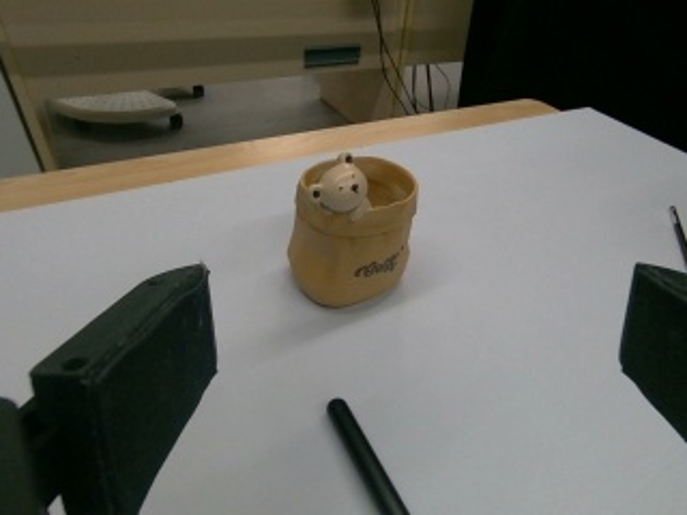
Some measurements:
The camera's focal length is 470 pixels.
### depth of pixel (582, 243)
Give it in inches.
Roughly 16 in.

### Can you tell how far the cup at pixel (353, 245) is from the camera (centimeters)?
About 29 cm from the camera.

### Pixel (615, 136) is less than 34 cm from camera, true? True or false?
False

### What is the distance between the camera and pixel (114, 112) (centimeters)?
About 174 cm.

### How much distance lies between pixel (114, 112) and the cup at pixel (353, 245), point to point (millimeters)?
roughly 1751 mm

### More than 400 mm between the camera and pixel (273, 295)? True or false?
False

